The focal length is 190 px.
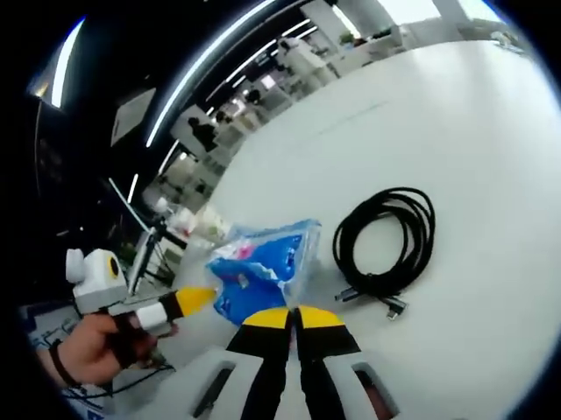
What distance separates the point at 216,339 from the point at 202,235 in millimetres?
215

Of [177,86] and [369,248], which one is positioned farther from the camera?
[177,86]

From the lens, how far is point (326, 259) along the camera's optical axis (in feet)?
0.661

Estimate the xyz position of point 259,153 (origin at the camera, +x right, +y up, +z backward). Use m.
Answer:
(-0.114, 0.244, -0.666)

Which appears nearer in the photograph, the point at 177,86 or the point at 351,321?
the point at 351,321

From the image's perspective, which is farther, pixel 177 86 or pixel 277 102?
pixel 177 86

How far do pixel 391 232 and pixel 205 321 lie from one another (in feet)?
1.067

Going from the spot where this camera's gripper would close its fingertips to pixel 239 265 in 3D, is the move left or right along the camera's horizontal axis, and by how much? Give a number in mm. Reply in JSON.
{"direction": "left", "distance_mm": 55}

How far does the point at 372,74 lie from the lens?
497 millimetres

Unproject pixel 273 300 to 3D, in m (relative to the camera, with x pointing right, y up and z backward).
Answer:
(-0.011, -0.060, -0.124)

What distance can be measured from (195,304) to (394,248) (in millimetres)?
209

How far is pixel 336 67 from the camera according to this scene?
2.098 meters

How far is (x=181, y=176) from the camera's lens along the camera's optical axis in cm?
380.2

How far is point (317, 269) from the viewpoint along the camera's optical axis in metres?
0.200

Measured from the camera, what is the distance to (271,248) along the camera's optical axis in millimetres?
146

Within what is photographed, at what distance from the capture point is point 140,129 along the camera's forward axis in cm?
291.3

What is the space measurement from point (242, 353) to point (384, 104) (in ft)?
1.504

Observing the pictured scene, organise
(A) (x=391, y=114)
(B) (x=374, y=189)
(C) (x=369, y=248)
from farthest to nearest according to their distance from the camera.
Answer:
1. (A) (x=391, y=114)
2. (B) (x=374, y=189)
3. (C) (x=369, y=248)

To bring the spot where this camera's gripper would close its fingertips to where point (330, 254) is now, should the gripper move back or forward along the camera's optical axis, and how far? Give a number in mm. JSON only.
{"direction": "forward", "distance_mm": 75}

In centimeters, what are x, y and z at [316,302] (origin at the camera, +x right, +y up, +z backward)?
(2.8, -8.7, -17.6)

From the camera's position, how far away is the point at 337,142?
33.7cm

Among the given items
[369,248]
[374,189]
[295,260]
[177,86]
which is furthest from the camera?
[177,86]

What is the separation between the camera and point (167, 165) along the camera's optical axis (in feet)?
12.476

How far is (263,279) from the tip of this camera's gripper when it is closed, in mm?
32

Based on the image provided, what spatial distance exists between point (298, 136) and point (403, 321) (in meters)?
0.506

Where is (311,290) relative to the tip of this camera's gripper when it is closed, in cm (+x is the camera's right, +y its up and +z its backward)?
(1.3, -2.3, -6.1)

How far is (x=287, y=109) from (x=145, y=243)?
37.00 inches
